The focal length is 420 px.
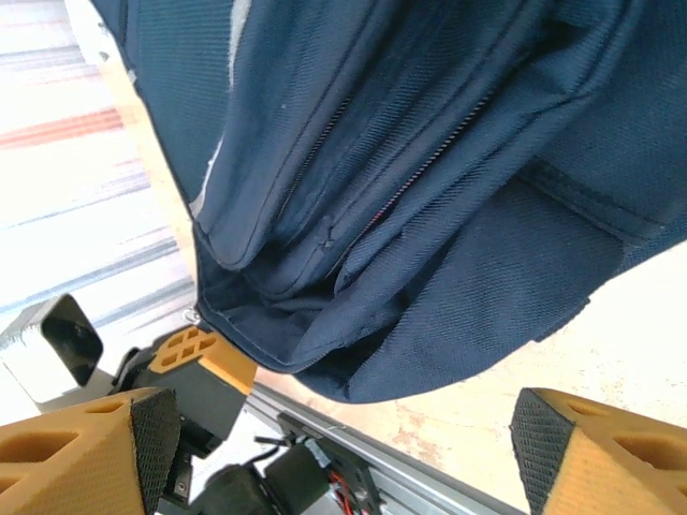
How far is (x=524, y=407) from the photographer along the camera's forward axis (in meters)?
0.09

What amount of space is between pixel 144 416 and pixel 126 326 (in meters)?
0.67

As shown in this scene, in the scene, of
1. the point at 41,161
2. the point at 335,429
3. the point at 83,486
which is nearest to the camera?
the point at 83,486

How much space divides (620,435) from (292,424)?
490 mm

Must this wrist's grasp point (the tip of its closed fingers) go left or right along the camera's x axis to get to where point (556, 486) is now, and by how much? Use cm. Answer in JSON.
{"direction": "right", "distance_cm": 3.8}

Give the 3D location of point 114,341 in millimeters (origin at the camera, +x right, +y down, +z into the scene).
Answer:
(-366, 136, 660)

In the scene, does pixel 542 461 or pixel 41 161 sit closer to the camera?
pixel 542 461

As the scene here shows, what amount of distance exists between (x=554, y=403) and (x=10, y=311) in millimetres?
727

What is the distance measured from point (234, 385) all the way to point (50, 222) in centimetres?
56.6

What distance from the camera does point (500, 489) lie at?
9.98 inches

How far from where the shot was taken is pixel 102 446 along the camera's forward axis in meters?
0.07

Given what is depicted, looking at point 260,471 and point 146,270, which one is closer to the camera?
point 260,471

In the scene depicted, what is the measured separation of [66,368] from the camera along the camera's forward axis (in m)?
0.20

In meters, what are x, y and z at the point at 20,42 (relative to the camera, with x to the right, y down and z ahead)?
(-0.466, -0.307, 0.598)

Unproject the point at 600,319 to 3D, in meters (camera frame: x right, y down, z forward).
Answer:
(0.097, 0.024, 0.158)

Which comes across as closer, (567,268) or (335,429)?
(567,268)

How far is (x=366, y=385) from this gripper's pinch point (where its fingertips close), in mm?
58

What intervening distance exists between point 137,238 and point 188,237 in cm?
14.8

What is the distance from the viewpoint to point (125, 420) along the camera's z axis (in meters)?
0.07

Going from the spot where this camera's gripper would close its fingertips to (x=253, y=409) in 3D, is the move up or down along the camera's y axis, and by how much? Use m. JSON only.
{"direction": "down", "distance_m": 0.216}

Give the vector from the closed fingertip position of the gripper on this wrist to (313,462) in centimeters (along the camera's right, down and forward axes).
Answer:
(-3.5, 19.1, 36.3)

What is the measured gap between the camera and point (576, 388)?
0.587 ft

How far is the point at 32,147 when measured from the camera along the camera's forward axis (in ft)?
2.01

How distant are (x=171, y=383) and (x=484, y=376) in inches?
6.61

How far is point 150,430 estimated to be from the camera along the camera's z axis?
8.3cm

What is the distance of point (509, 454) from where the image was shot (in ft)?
0.77

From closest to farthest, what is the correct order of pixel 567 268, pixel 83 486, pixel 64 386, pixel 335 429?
pixel 83 486, pixel 567 268, pixel 64 386, pixel 335 429
